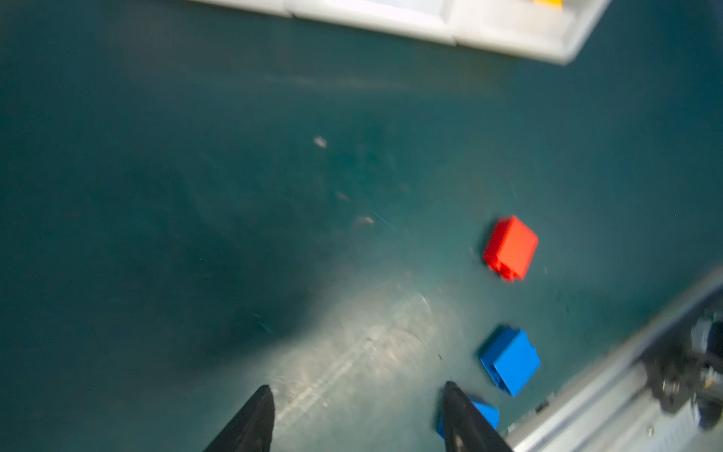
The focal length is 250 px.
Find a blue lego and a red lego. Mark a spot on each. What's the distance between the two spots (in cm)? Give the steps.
Blue lego: pixel (510, 359), depth ≈ 20.0 cm
Red lego: pixel (510, 249), depth ≈ 20.6 cm
Offset in the image plane ≈ 8.1 cm
Depth offset = 20.6 − 20.0 = 0.6 cm
Total distance = √(offset in the image plane² + depth offset²) = √(8.1² + 0.6²) = 8.1 cm
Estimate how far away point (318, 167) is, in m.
0.177
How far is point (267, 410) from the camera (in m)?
0.085
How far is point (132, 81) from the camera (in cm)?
14.7
